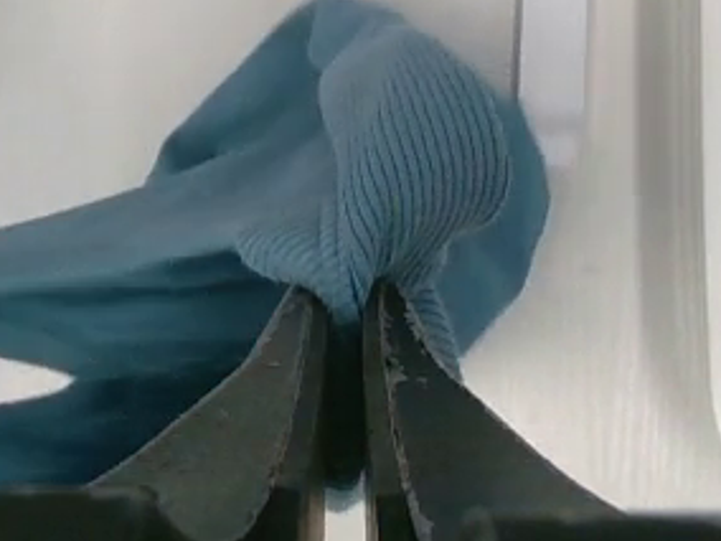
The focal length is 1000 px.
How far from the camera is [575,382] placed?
1.473 feet

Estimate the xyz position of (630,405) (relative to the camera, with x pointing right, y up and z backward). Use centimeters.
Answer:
(11.9, -5.8, -44.3)

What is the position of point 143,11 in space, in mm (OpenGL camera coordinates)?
(-112, 134, -504)

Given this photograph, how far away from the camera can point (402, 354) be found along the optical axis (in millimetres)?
113

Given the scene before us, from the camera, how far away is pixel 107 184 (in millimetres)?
507

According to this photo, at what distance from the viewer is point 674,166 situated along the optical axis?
1.438 ft

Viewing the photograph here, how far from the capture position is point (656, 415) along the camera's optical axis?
0.440 metres

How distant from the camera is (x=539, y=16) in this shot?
43.6 cm

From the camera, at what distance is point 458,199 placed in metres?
0.161

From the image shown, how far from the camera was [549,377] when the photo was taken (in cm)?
45.1

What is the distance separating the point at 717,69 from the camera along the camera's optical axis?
0.352 meters
